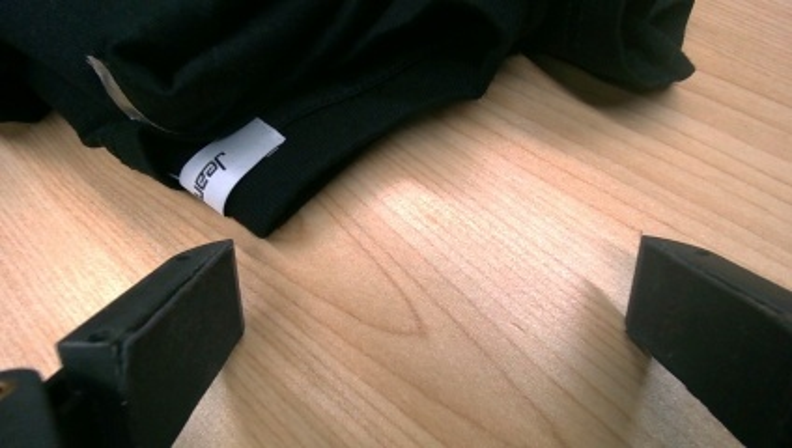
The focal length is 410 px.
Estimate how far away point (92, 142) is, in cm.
10.5
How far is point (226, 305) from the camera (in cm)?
7.7
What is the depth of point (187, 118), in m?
0.087
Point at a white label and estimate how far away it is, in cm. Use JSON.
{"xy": [228, 163], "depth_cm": 9.9}
